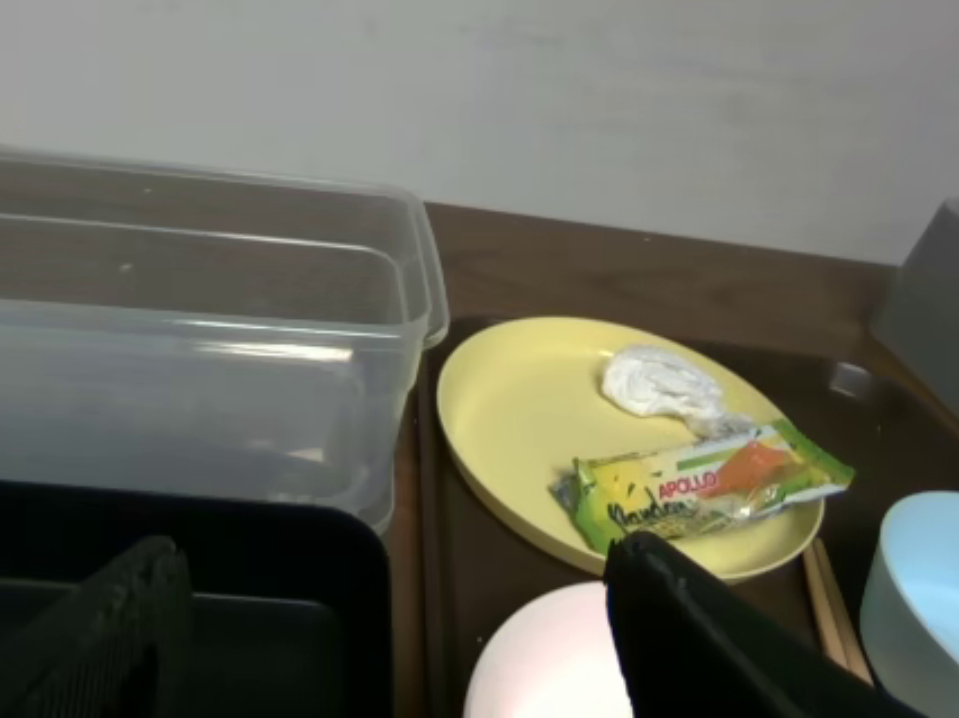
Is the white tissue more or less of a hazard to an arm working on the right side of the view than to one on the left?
more

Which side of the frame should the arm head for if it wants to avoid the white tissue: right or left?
left

